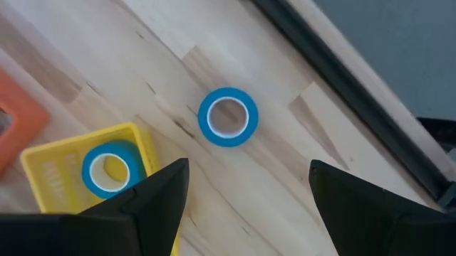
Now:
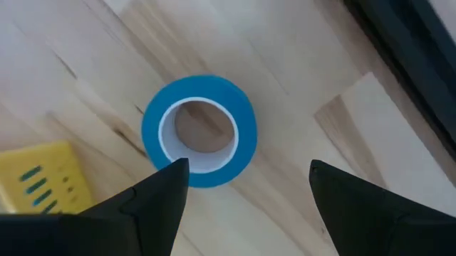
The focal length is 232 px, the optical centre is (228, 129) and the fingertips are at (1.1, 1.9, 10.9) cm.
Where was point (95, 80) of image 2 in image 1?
[166, 94]
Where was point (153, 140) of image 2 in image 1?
[204, 122]
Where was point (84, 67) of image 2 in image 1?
[160, 87]
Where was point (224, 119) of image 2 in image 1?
[240, 108]
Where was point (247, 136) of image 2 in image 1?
[253, 116]
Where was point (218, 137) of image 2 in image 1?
[235, 122]
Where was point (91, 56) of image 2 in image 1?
[165, 81]
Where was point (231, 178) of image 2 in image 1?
[242, 142]
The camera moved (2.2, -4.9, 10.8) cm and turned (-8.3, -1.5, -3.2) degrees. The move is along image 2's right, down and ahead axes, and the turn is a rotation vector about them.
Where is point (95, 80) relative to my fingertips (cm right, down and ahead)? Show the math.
Match in image 1: (166, 94)
Lens distortion: small
Corrected for the turn = (166, 94) rotated by (8.3, 1.5, 3.2) degrees = (174, 56)
Disparity in x = 174 − 95 = 79 px
Pixels from centre = 174 − 228 = -54 px
Depth = (focal length × move right − pixels from centre × move ahead) / disparity = (232 × 2.2 − (-54) × 10.8) / 79 = (510.4 − (-583.2)) / 79 = 1093.6 / 79 = 13.8 cm
Right of the camera = (x − centre x) × depth / focal length = (95 − 228) × 13.8 / 232 = -7.9 cm
Down from the camera = (y − centre y) × depth / focal length = (80 − 129) × 13.8 / 232 = -2.9 cm
Offset = (right, down, depth) − fingertips = (-7.9, -2.9, 13.8) − (1.1, 1.9, 10.9) = (-9.0, -4.8, 2.9) cm
Would the fingertips close on that exact spot? no
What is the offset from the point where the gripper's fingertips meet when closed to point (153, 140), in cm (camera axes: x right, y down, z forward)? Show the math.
Match in image 1: (204, 122)
Lens distortion: small
Corrected for the turn = (204, 122) rotated by (8.3, 1.5, 3.2) degrees = (211, 87)
Disparity in x = 211 − 153 = 58 px
Pixels from centre = 211 − 228 = -17 px
Depth = (focal length × move right − pixels from centre × move ahead) / disparity = (232 × 2.2 − (-17) × 10.8) / 58 = (510.4 − (-183.6)) / 58 = 694 / 58 = 12.0 cm
Right of the camera = (x − centre x) × depth / focal length = (153 − 228) × 12.0 / 232 = -3.9 cm
Down from the camera = (y − centre y) × depth / focal length = (140 − 129) × 12.0 / 232 = 0.6 cm
Offset = (right, down, depth) − fingertips = (-3.9, 0.6, 12.0) − (1.1, 1.9, 10.9) = (-5.0, -1.3, 1.1) cm
Would the fingertips close on that exact spot? maybe
